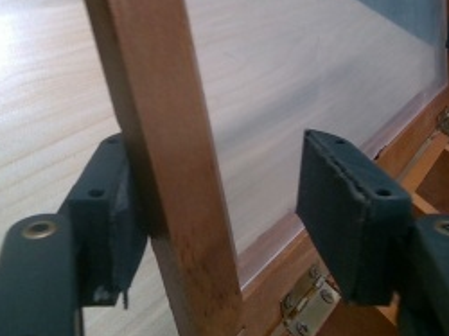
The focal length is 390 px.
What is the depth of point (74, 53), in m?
0.259
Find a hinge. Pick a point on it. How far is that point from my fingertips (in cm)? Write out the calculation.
Where the fingertips would meet: at (220, 159), depth ≈ 11.2 cm
Hinge: at (309, 302), depth ≈ 11.1 cm
Ahead = object depth - fingertip depth = 11.1 - 11.2 = -0.1 cm
Right of the fingertips ≈ 2.6 cm
Down from the fingertips ≈ 4.1 cm
Straight-line distance = sqrt(ahead^2 + right^2 + down^2) = sqrt((-0.1)^2 + 2.6^2 + 4.1^2) = 4.9 cm
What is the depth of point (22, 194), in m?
0.176
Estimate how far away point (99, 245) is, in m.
0.069
